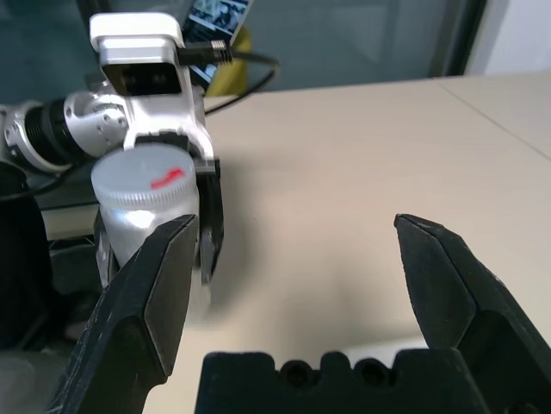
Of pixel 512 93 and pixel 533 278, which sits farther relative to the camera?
pixel 512 93

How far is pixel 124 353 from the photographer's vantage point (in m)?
0.077

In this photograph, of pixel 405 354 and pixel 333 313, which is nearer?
pixel 405 354

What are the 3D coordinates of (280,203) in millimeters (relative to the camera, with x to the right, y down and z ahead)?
(12, -5, 433)

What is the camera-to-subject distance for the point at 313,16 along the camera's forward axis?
1.182m

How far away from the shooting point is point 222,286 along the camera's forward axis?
33.6cm

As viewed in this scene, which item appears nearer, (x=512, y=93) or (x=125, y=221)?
(x=125, y=221)

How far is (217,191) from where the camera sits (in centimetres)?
23.2

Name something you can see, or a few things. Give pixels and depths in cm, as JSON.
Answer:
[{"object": "bottle", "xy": [146, 197], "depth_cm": 17.3}]

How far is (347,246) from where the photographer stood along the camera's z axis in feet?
1.206

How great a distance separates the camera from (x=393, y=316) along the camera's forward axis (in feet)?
0.974

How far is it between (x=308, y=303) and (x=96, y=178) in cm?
21.3

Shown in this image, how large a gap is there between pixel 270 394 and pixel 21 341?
48.14 inches

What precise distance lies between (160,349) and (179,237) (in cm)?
3.4

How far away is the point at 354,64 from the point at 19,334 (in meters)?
1.448

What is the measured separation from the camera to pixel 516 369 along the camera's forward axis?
6.9cm

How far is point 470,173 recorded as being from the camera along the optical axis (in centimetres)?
45.5

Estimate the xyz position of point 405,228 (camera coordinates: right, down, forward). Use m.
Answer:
(0.046, 0.007, 0.116)
